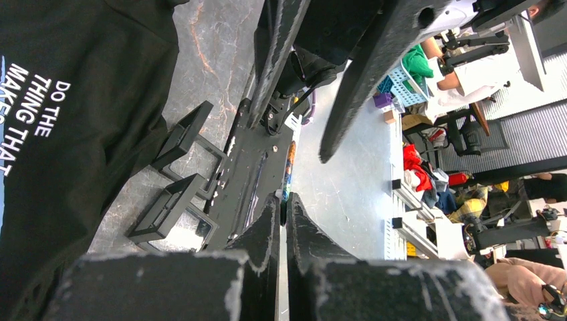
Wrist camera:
Input: Pixel column 91, row 184 vs pixel column 428, row 26: how much deeper into the scene is the first?
[A] 7.9 cm
[B] 12.1 cm
Output: B
Input: Estimate the camera's range to pixel column 545, row 110.
[A] 618.8 cm
[B] 1095.5 cm
[C] 1939.3 cm
[D] 349.6 cm
Output: D
Input: I wonder if pixel column 456, row 212 is further away from the camera than pixel column 259, row 257.
[A] No
[B] Yes
Output: B
